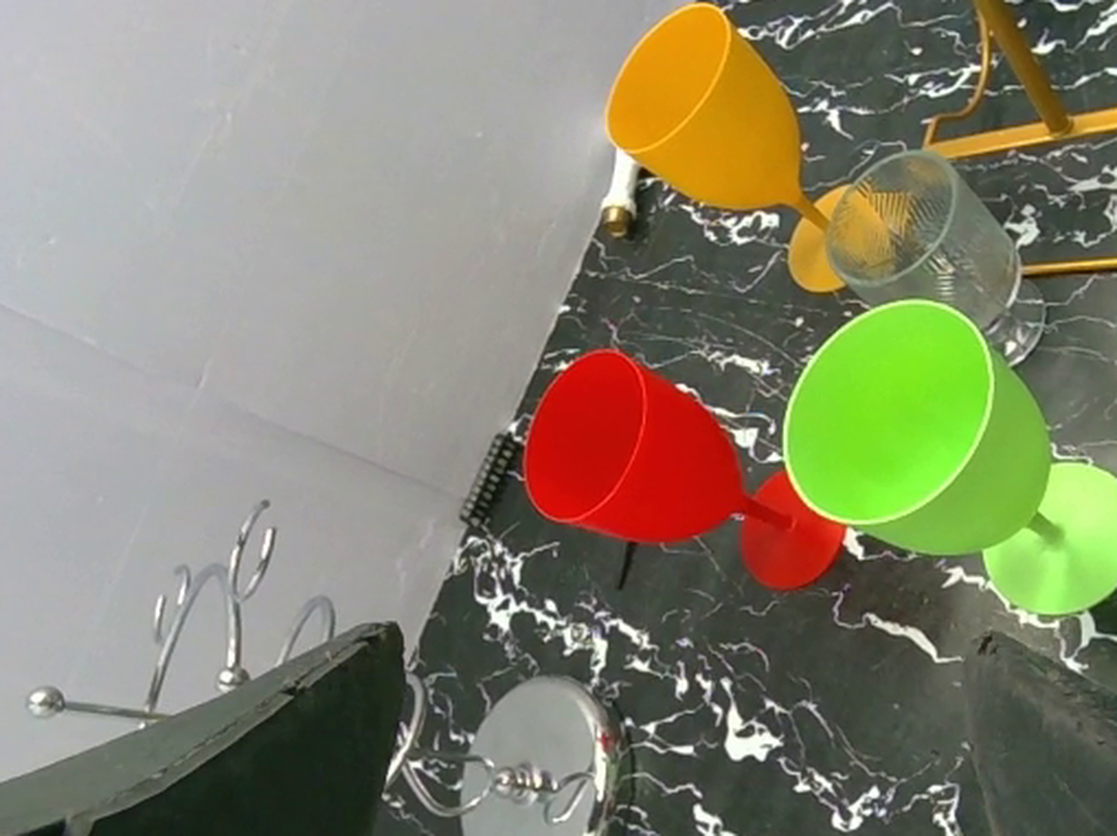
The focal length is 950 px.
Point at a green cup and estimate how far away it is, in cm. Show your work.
Pixel: (914, 431)
Opposite edges: (801, 376), (1047, 478)
Size in pixels = sqrt((1047 - 801)^2 + (478 - 376)^2) = 266 px
True size: about 9.7 cm
Distance = focal length * true size / size in pixels = 950 * 9.7 / 266 = 34.6 cm
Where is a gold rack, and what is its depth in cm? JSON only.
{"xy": [1063, 128], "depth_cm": 45.4}
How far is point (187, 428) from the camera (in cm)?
62.8
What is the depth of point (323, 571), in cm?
71.5
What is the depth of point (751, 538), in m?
0.570
